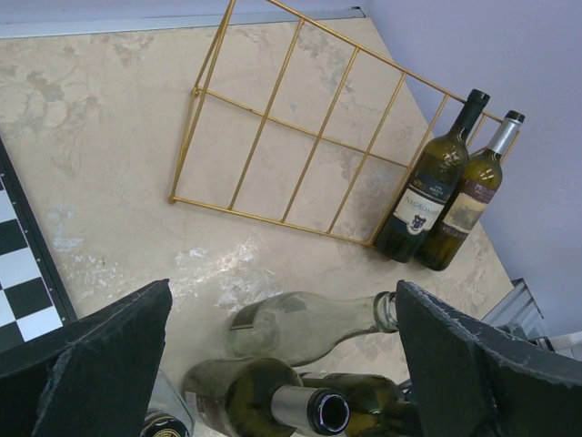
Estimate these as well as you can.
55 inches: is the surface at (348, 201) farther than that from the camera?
no
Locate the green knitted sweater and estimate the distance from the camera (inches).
green knitted sweater not found
